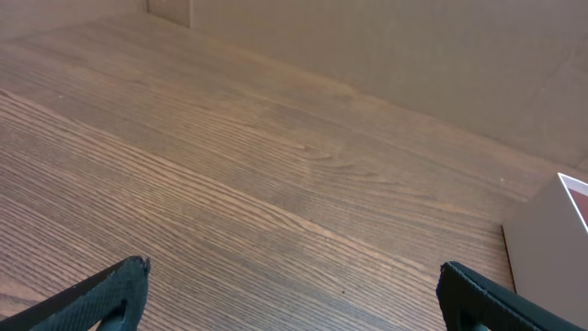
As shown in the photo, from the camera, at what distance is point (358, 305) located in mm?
255

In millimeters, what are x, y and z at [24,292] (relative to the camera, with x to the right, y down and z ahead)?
(-189, 88, 206)

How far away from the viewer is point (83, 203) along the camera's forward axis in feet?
0.878

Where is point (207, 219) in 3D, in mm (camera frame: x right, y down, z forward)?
(-85, 51, 286)

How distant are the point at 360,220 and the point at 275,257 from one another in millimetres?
111

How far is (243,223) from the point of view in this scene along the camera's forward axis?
0.958 feet

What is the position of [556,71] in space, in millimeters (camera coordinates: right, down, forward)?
(425, -155, 480)

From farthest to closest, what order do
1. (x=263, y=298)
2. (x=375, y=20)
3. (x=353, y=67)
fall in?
(x=353, y=67)
(x=375, y=20)
(x=263, y=298)

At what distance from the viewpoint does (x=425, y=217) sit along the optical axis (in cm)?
35.9

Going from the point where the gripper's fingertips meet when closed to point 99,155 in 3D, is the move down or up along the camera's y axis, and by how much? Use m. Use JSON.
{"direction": "up", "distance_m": 0.045}

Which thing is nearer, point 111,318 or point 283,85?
point 111,318

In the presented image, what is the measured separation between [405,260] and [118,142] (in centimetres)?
33.8

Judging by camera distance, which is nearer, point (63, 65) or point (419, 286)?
point (419, 286)

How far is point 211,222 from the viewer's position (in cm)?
28.4

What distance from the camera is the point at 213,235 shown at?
0.898 feet

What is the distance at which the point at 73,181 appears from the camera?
0.283m

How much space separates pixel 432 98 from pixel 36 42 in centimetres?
67.1

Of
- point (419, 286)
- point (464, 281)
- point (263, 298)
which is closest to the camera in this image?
point (464, 281)

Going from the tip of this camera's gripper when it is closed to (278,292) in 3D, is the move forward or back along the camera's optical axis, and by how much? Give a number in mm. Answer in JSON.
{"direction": "forward", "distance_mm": 153}

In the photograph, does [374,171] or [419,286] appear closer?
[419,286]

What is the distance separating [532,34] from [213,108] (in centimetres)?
50.7

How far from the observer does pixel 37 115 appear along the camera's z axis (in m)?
0.339

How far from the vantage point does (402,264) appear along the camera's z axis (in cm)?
29.8

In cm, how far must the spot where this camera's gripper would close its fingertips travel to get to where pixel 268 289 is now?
16.8

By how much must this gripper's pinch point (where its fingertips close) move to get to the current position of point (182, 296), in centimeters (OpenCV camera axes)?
(-8.6, 6.6, 13.3)

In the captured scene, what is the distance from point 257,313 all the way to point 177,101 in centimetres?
31.6

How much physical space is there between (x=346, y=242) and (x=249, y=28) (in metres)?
0.482
